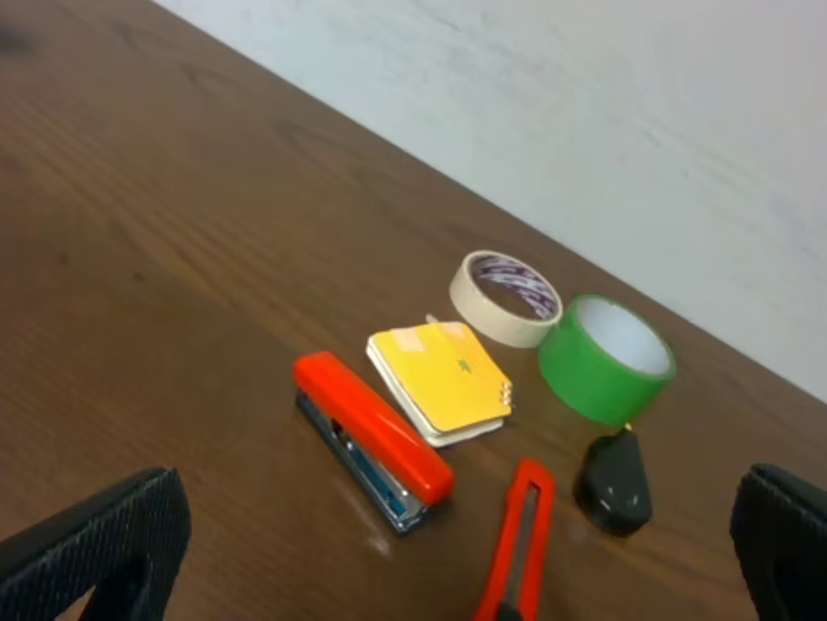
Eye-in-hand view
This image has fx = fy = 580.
Prompt: If you had to point to where the green roll near (606, 355) isn't, would you point left or right of centre?
Response: Left

Prompt: If this photo were printed mirror-reversed across a two-page spread, which page would the green roll near (606, 355) be on, right or left?
Response: Left

